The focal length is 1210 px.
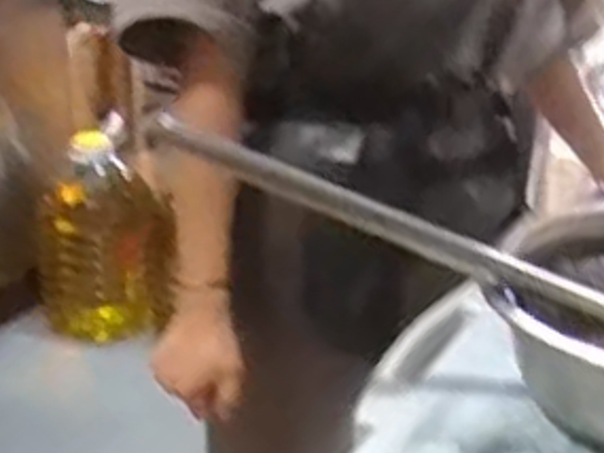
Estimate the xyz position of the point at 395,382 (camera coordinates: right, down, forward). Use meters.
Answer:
(0.076, 0.126, 0.977)

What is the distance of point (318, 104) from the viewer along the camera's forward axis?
1147mm

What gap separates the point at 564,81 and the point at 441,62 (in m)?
0.223

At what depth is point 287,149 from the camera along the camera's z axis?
45.53 inches

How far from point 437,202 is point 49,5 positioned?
70.22 inches

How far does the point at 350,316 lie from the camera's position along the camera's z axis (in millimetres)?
1141

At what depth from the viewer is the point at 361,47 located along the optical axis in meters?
1.136

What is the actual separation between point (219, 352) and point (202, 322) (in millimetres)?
31

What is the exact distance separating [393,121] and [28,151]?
6.231 ft

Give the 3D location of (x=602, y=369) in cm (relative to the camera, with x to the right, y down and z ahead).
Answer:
(21.5, 10.2, 85.2)

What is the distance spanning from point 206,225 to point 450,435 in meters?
0.340

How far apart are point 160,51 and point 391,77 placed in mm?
215

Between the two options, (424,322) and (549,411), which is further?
(424,322)

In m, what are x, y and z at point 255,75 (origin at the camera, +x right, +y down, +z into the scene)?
(-0.043, -0.140, 1.141)

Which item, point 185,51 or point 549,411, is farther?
point 185,51

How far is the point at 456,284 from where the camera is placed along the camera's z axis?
3.674 ft

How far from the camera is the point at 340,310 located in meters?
1.144

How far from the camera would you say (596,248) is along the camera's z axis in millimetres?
983

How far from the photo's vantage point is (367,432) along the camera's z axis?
908 mm

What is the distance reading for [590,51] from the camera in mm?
2378
